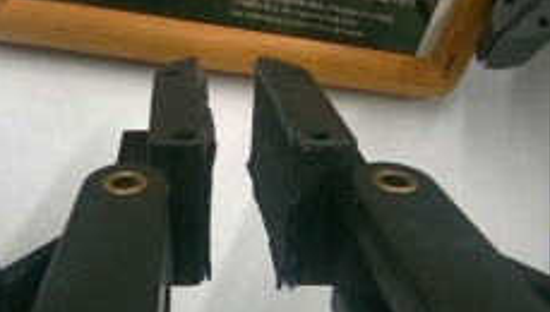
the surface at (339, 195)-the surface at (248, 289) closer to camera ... the surface at (339, 195)
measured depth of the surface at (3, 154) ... 0.140 meters
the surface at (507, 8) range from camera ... 0.172 meters
